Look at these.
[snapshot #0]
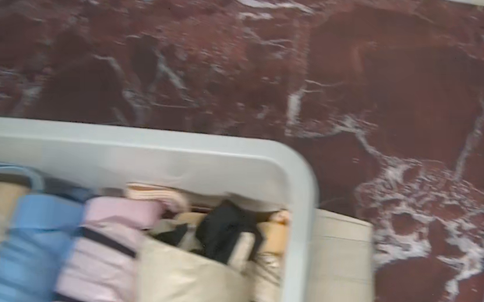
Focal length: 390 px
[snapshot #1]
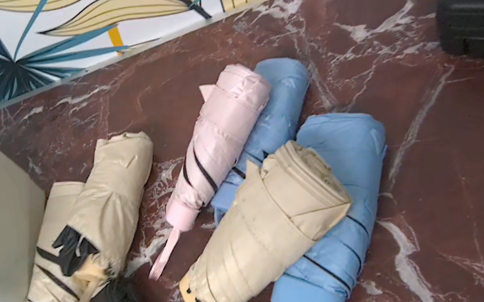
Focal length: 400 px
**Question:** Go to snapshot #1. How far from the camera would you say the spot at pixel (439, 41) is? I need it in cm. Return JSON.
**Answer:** {"result_cm": 41.1}

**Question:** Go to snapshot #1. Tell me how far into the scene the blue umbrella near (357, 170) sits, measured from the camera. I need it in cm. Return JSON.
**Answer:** {"result_cm": 34.2}

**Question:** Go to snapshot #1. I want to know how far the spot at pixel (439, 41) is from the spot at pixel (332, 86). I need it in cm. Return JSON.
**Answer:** {"result_cm": 9.8}

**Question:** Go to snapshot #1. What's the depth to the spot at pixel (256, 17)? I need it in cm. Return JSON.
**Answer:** {"result_cm": 52.5}

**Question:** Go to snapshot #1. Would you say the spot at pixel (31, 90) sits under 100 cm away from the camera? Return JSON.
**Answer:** {"result": true}

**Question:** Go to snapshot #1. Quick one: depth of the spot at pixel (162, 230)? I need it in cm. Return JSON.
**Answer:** {"result_cm": 43.5}

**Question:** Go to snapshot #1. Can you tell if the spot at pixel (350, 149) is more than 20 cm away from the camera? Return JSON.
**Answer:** {"result": true}

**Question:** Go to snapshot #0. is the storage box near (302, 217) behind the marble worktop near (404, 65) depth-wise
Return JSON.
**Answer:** {"result": false}

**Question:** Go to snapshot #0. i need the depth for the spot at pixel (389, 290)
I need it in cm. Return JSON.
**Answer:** {"result_cm": 32.4}

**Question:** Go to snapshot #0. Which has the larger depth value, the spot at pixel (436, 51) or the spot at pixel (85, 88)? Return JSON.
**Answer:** {"result": "spot at pixel (85, 88)"}

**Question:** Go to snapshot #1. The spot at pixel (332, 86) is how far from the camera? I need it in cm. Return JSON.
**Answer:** {"result_cm": 43.4}

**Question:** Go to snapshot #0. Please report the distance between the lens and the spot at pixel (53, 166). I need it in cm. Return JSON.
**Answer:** {"result_cm": 32.5}

